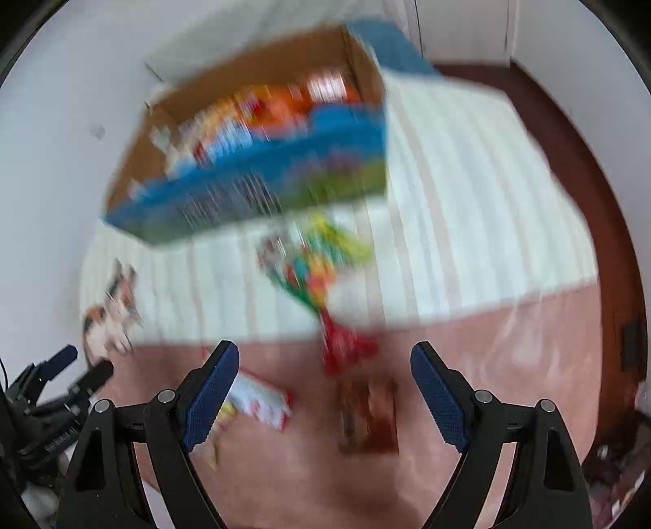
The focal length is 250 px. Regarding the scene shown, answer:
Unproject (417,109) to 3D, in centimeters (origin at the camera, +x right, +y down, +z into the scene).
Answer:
(11.9, -21.5, 25.6)

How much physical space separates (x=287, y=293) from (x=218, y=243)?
4.35 inches

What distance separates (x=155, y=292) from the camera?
0.298 m

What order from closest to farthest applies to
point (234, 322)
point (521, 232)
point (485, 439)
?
point (485, 439), point (521, 232), point (234, 322)

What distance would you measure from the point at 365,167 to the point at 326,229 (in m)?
0.074

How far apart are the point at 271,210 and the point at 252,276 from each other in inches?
2.93

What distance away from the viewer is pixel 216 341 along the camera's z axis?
0.881 ft

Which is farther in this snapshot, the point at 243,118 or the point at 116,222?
the point at 243,118

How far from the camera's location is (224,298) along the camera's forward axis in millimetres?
271

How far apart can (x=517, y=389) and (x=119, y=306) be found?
55.4 centimetres

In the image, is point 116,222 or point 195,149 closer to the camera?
point 116,222

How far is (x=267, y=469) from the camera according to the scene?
9.09 inches

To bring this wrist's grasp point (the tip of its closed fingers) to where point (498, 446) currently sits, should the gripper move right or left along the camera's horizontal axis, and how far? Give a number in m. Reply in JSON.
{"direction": "right", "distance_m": 0.047}

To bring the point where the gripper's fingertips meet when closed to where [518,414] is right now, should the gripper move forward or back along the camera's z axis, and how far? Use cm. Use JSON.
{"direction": "back", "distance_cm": 7.3}

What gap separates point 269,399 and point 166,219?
0.230 meters

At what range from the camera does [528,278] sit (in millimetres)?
188

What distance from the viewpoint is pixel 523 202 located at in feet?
0.652

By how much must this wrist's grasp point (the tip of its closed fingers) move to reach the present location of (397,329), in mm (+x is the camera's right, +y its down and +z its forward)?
(66, 14, 92)

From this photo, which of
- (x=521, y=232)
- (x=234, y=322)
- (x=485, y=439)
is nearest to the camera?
(x=485, y=439)

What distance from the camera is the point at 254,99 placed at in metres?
0.286

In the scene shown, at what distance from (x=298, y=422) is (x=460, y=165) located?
33.1 centimetres

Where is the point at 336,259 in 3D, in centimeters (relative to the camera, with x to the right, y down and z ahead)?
(1.1, -1.6, 24.0)

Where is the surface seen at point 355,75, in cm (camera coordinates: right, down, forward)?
(4.2, -27.3, 25.9)

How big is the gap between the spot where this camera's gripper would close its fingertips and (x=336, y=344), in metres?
0.108

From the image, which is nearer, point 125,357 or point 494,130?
point 494,130

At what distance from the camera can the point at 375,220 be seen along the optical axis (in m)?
0.240

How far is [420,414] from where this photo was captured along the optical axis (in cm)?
20.7
